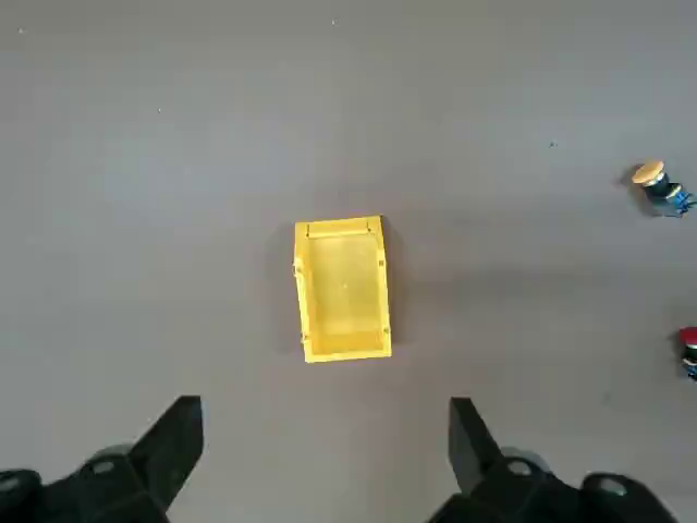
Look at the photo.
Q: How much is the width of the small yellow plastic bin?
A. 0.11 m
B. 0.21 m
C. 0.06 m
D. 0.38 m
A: A
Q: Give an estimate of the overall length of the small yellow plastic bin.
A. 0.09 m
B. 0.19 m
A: B
